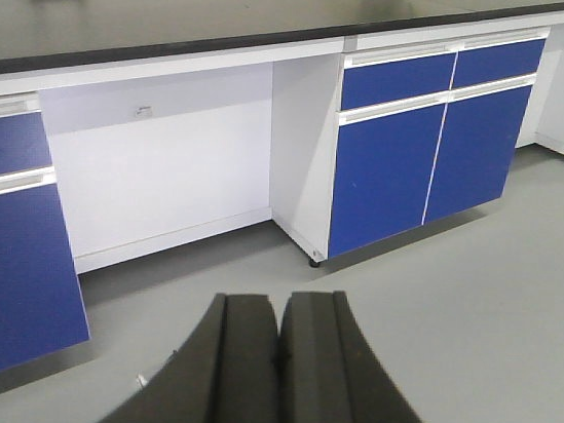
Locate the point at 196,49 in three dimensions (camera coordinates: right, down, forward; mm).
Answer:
(-170, -324, 1003)

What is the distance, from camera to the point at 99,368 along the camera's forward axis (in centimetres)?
124.8

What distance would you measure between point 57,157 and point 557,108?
208.9cm

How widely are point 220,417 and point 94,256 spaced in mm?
1526

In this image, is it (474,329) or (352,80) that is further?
(474,329)

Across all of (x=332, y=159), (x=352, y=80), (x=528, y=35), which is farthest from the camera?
(x=528, y=35)

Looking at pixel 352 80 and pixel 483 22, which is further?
pixel 483 22

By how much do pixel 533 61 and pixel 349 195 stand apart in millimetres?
753

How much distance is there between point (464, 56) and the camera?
1.423 m

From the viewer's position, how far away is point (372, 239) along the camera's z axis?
1581 millimetres

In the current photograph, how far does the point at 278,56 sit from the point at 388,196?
2.007 ft

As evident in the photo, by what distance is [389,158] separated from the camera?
1457 millimetres

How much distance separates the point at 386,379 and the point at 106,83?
1.340 metres

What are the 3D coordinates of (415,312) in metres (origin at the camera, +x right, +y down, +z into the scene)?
(0.377, 0.286, 1.440)

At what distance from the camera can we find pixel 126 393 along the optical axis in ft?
3.913

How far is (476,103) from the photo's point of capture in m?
1.542

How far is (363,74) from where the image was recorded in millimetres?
1268

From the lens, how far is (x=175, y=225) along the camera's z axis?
1.601 metres

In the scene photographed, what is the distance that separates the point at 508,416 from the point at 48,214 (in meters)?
1.082

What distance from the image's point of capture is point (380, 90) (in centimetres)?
132.3

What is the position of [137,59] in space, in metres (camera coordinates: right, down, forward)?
(-0.274, -0.289, 0.951)

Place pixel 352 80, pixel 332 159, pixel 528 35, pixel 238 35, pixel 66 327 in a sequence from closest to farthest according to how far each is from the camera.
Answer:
pixel 238 35, pixel 66 327, pixel 352 80, pixel 332 159, pixel 528 35
